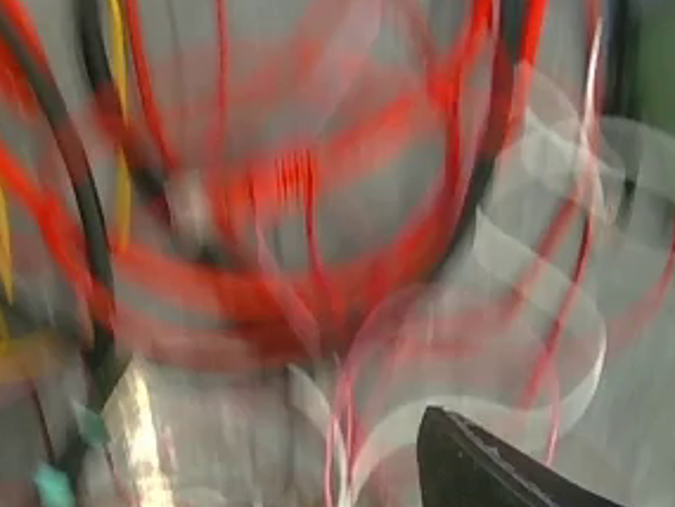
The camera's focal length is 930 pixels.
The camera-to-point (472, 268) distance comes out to 314 millimetres.
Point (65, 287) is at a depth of 252 millimetres.
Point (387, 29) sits 305 millimetres from the camera.
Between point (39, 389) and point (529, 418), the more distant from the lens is point (529, 418).
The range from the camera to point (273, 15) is 288 millimetres.
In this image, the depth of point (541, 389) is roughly 323 millimetres.
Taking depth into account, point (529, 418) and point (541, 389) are 10 millimetres apart.
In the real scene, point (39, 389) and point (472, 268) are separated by 146 millimetres, point to point.
